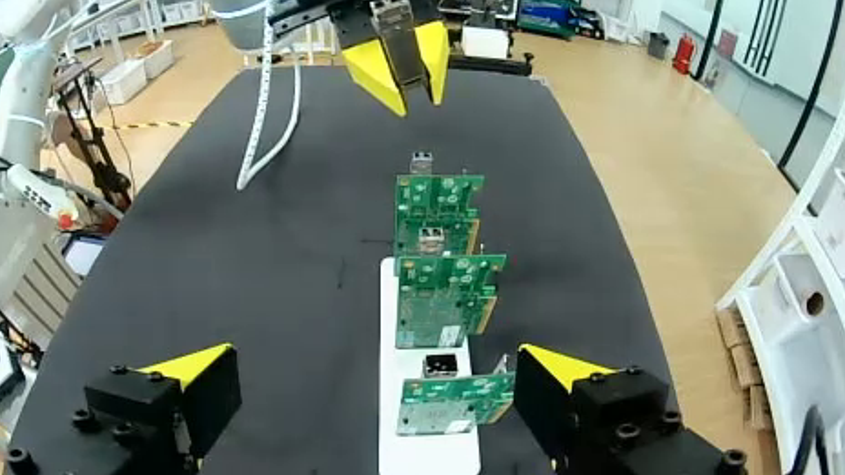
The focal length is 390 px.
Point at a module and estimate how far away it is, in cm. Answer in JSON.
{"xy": [445, 292], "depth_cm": 25.3}
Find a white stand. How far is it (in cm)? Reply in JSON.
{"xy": [408, 457], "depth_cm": 25.8}
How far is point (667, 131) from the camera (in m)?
2.102
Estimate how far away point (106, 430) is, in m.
0.049
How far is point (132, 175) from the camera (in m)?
1.735
